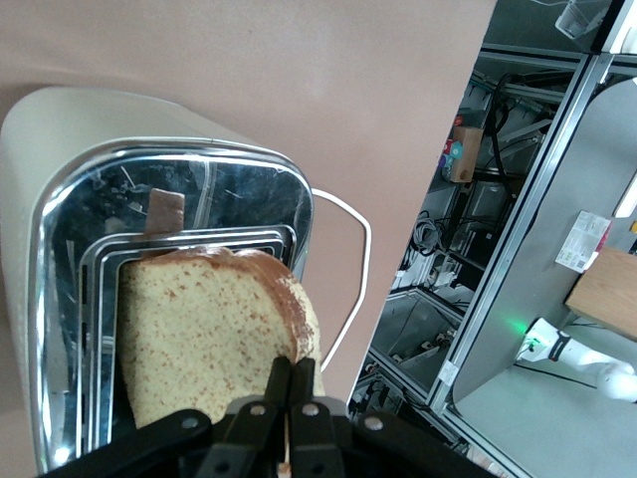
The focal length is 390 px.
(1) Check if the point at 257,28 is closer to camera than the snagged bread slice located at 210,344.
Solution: no
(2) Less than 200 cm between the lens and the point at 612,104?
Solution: yes
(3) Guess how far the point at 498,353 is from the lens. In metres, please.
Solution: 1.489 m
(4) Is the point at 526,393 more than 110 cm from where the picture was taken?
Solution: yes
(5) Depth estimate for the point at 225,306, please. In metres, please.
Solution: 0.171 m
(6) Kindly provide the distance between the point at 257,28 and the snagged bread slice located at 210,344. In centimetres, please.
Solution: 30.0 cm
